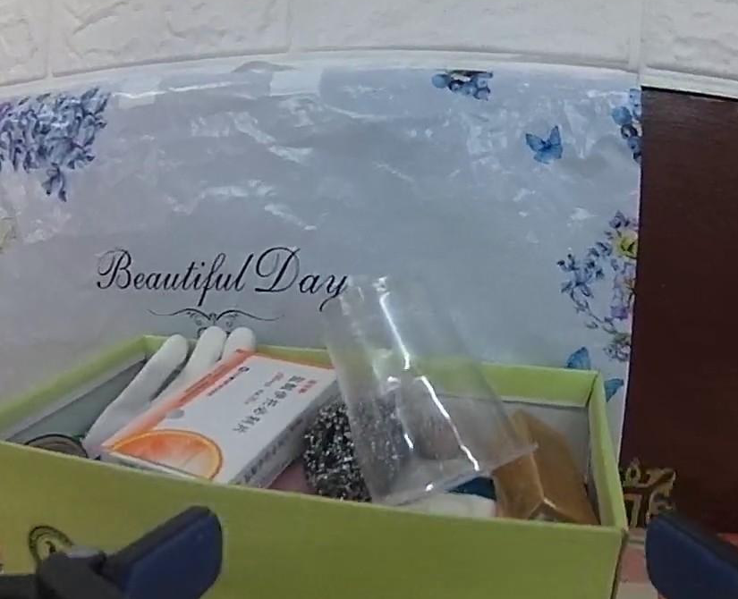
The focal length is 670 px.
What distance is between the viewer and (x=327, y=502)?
0.21m

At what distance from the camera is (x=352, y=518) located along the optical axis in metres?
0.21

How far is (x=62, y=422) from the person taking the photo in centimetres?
32.4

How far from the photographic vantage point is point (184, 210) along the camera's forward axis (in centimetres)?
38.9

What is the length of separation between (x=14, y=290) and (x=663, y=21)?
0.46 m

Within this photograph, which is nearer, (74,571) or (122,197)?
(74,571)

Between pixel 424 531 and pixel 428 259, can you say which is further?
pixel 428 259

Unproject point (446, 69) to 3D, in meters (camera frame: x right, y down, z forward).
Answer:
(0.040, -0.125, 0.343)

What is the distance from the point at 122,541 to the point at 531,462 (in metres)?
0.18

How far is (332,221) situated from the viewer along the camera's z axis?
1.198 ft

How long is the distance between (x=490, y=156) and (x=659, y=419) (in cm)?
17.0

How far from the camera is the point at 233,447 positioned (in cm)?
26.2

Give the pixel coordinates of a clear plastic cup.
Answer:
[412, 400]

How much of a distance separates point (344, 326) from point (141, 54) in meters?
0.23

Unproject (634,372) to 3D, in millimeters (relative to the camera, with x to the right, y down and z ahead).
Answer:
(142, 38, 335)

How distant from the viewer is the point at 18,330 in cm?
44.5

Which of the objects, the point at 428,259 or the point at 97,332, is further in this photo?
the point at 97,332

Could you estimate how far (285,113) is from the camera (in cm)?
36.2
